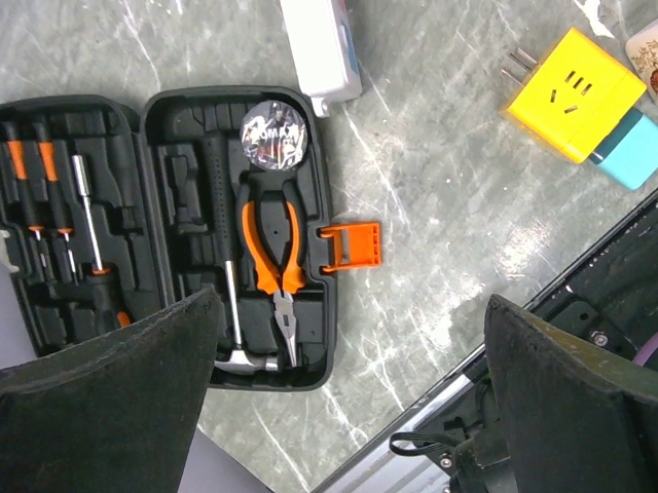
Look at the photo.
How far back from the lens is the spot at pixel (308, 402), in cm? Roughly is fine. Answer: It's 43 centimeters away.
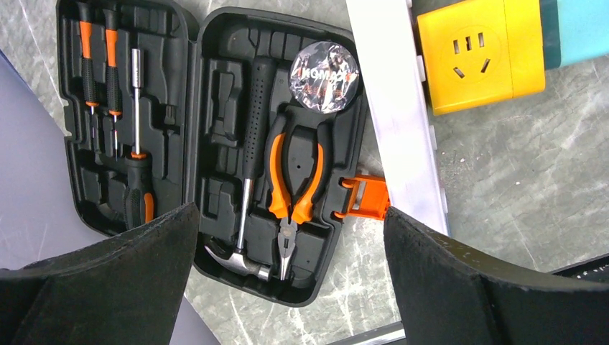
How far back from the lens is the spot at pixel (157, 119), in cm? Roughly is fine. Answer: It's 30 centimeters away.
